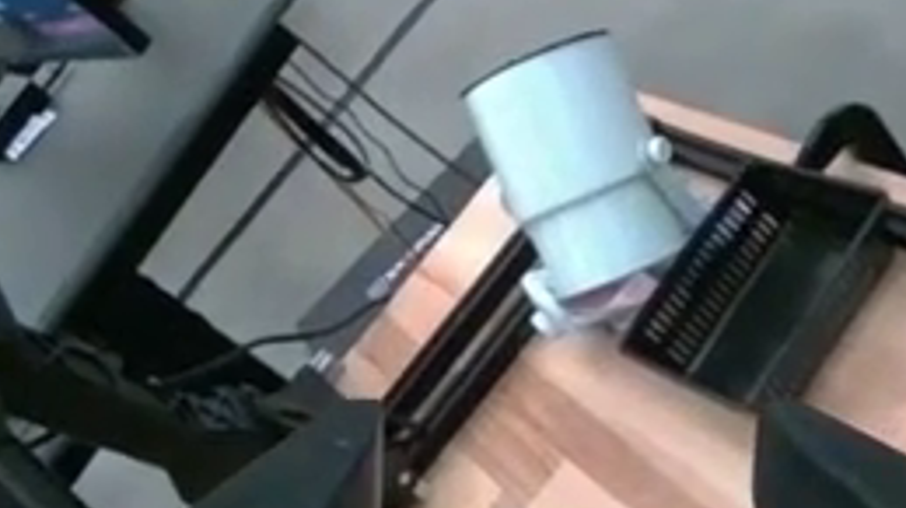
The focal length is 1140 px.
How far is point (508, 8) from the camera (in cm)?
292.7
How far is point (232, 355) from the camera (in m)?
1.234
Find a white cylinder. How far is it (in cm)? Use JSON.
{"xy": [557, 120], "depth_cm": 70.7}
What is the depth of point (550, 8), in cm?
279.0
